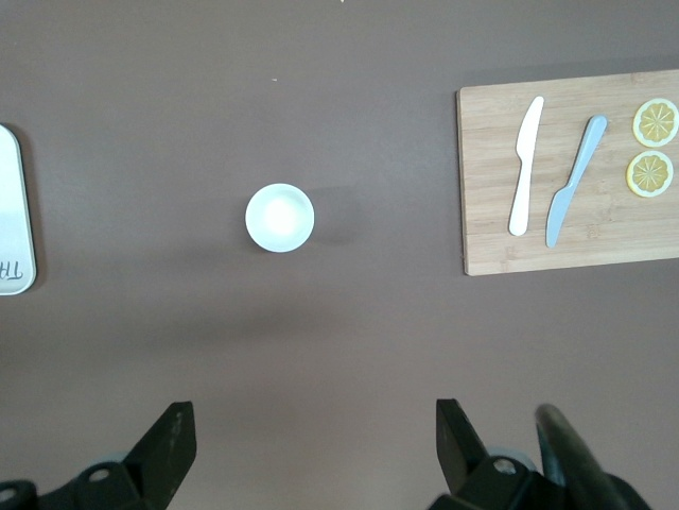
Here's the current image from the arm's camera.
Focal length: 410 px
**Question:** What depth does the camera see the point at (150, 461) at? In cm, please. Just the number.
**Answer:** 11

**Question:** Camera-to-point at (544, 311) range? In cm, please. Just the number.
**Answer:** 56

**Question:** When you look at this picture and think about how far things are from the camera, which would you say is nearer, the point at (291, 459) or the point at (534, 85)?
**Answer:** point at (534, 85)

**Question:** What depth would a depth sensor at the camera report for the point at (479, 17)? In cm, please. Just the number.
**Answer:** 50

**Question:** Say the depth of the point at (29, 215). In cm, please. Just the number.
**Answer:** 53

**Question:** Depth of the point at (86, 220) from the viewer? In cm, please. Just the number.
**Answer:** 53

